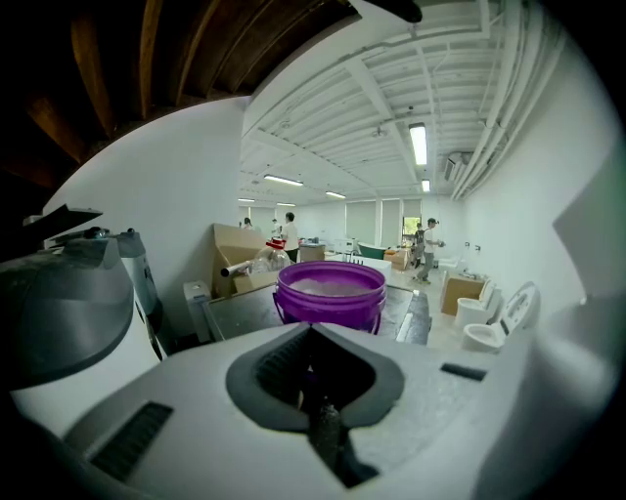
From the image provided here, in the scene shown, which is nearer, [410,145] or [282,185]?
[410,145]

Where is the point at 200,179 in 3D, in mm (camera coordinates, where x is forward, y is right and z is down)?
(988, -930, -598)

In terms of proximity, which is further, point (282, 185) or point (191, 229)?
point (282, 185)

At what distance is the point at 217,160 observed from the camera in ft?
3.512

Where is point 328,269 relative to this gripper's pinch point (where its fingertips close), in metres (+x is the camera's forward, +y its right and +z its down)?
(0.183, 0.026, -0.016)

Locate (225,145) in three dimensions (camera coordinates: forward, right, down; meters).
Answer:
(1.085, -0.801, -0.988)

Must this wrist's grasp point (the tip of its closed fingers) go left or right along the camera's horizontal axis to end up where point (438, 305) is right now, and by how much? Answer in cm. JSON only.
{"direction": "right", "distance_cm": 231.9}

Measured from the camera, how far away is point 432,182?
3.060m

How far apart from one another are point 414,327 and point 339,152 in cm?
317.8

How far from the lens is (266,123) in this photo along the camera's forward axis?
5.437 feet

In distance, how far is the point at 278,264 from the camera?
889 millimetres

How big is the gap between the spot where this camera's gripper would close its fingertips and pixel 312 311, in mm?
48

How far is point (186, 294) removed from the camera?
73.3 centimetres

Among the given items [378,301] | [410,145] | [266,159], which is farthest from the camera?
[266,159]

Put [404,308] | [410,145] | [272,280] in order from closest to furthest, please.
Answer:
[404,308] → [272,280] → [410,145]

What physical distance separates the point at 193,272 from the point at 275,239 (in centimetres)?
83.7

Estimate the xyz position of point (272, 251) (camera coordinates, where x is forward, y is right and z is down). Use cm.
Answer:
(88.3, -23.8, 0.7)

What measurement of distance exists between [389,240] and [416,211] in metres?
1.399

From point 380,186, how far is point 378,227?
141.0 centimetres

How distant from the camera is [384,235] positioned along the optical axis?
4.986 meters

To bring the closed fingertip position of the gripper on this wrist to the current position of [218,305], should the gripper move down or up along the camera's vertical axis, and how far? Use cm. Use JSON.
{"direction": "down", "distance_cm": 11.6}

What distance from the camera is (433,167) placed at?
2.238 m

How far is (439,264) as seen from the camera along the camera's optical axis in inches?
157.91

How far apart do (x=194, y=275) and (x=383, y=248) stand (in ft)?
17.518

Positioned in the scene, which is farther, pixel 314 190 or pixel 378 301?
pixel 314 190

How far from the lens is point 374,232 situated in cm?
498.6

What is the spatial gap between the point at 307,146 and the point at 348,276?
2.909 m
